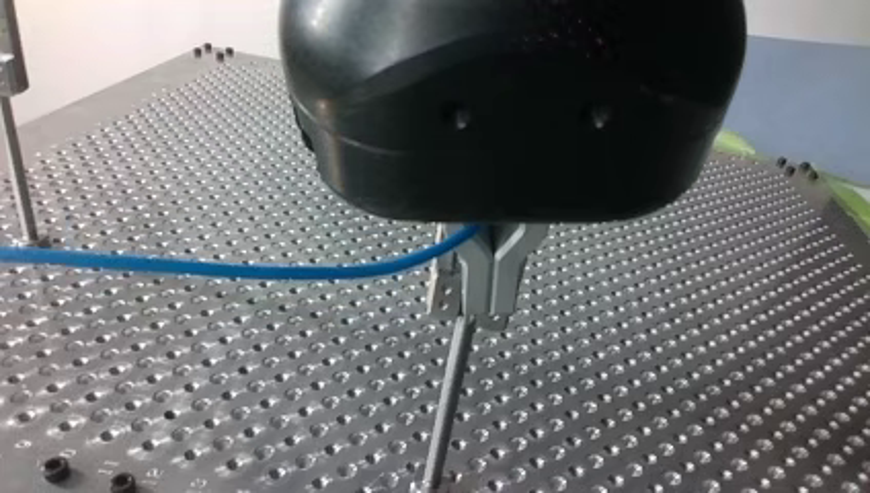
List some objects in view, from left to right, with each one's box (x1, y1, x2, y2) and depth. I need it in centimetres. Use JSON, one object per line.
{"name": "metal rod", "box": [0, 97, 39, 244], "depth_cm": 39.2}
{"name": "black screw", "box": [41, 456, 72, 483], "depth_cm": 26.5}
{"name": "metal rod", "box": [423, 316, 476, 493], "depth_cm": 24.5}

